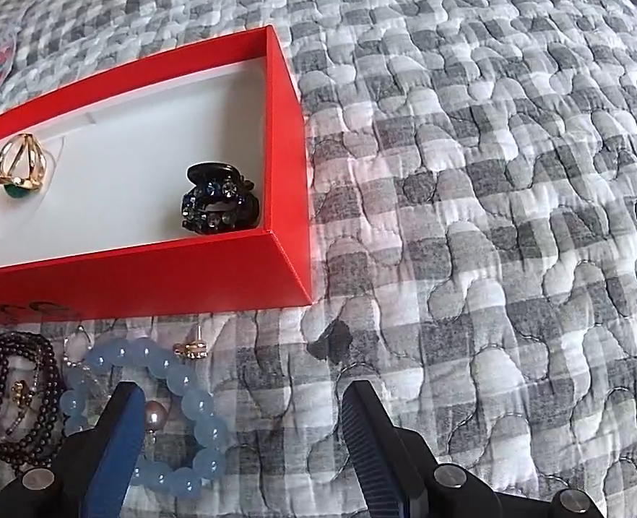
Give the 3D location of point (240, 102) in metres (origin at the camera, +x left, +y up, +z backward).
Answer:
(0.029, 0.060, -0.161)

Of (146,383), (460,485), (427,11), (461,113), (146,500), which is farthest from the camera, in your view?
(427,11)

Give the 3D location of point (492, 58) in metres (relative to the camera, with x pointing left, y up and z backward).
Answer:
(-0.093, 0.102, -0.200)

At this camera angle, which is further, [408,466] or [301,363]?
[301,363]

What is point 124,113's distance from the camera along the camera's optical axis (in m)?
0.174

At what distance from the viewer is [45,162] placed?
0.180 metres

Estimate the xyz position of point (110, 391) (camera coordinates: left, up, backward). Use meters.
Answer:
(0.084, -0.054, -0.161)

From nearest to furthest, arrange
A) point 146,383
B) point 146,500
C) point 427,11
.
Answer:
1. point 146,500
2. point 146,383
3. point 427,11

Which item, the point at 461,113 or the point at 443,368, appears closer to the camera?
the point at 443,368

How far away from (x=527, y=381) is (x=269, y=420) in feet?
0.301

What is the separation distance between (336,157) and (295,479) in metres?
0.131

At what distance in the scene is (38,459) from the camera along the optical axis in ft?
0.489

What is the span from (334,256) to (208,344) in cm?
6.0

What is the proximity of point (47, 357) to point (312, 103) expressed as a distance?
0.571ft

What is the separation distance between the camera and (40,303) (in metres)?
0.158

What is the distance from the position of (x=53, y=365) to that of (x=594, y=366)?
0.723 ft

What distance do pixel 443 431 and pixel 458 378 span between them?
0.062 feet

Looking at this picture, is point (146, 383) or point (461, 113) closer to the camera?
point (146, 383)

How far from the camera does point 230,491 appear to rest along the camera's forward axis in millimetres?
138

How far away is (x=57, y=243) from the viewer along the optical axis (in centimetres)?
15.7

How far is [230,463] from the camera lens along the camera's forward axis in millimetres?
142

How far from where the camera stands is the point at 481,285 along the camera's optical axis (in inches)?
6.12

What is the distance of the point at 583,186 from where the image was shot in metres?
0.163
